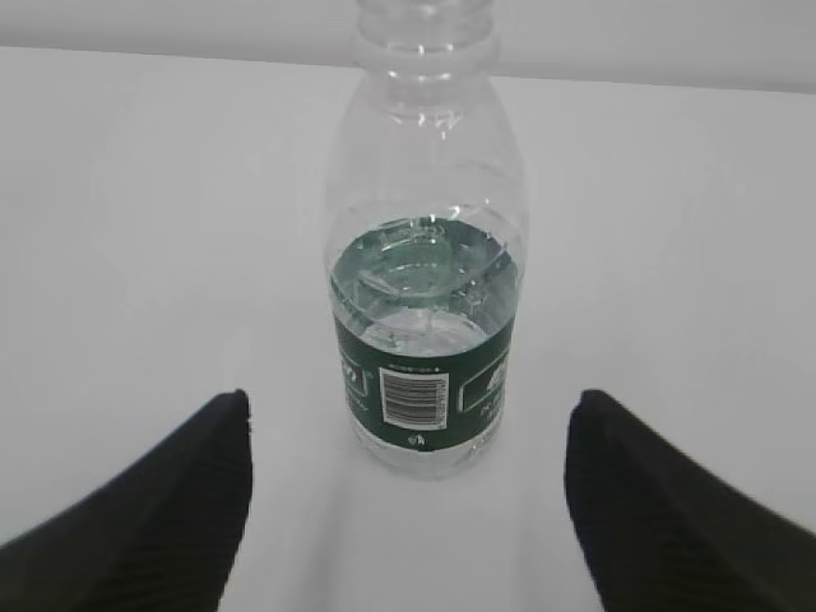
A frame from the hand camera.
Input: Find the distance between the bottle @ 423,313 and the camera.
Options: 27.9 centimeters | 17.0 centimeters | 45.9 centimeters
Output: 17.0 centimeters
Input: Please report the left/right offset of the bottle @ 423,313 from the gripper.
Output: right by 0.6 centimeters
